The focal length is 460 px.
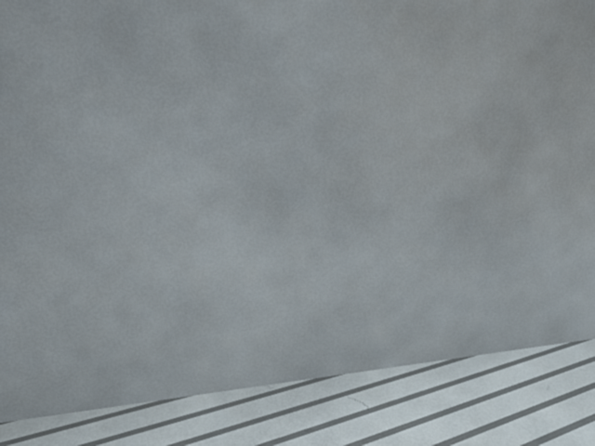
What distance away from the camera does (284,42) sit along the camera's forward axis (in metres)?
0.148

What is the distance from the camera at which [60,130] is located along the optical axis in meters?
0.142

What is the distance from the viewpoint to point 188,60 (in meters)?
0.144

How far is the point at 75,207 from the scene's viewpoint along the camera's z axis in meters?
0.150

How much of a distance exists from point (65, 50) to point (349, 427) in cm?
15.5

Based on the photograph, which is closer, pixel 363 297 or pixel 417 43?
pixel 417 43

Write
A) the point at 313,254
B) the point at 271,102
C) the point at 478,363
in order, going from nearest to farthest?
1. the point at 271,102
2. the point at 313,254
3. the point at 478,363

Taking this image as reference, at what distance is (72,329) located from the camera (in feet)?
0.531

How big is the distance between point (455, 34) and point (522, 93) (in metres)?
0.037

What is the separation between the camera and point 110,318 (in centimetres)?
16.4

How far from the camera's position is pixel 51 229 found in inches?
5.90

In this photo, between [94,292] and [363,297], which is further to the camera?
[363,297]

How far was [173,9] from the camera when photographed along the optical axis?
0.138 meters

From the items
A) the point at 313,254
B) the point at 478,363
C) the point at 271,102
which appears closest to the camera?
the point at 271,102

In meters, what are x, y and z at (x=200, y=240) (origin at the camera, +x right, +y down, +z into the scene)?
(-0.034, 0.006, 0.162)

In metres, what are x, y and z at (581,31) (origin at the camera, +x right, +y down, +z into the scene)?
(0.106, -0.071, 0.170)

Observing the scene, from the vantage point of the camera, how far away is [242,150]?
15.6 centimetres

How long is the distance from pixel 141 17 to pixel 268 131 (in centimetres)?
5.1

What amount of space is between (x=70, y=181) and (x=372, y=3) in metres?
0.114

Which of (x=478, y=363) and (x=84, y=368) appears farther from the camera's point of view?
(x=478, y=363)

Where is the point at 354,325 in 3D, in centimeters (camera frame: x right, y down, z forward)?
(2.3, 4.2, 18.8)

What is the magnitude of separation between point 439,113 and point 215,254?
9.6 cm
